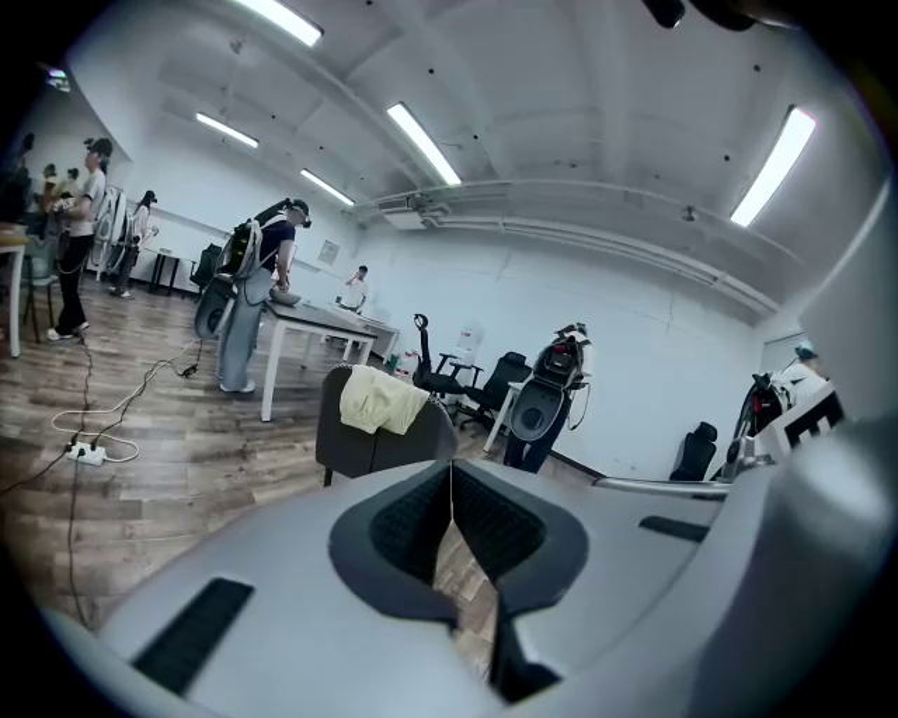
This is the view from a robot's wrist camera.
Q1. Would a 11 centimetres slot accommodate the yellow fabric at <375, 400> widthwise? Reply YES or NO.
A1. NO

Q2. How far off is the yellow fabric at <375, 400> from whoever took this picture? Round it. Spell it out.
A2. Forty-three centimetres

